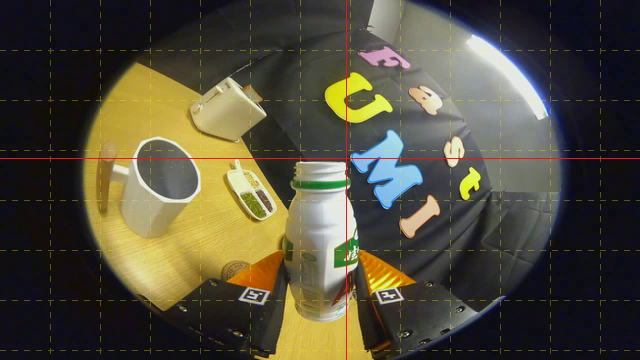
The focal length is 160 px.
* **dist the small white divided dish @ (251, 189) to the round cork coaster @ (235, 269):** 0.29 metres
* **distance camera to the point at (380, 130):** 0.78 metres
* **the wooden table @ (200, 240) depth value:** 0.20 metres
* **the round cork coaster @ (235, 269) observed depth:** 0.21 metres
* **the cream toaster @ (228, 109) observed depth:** 0.43 metres
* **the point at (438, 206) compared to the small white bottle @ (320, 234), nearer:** The small white bottle @ (320, 234)
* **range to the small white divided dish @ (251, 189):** 0.46 metres
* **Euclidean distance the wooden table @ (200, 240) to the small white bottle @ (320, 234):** 0.24 metres
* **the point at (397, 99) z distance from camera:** 0.77 metres
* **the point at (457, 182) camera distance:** 0.79 metres
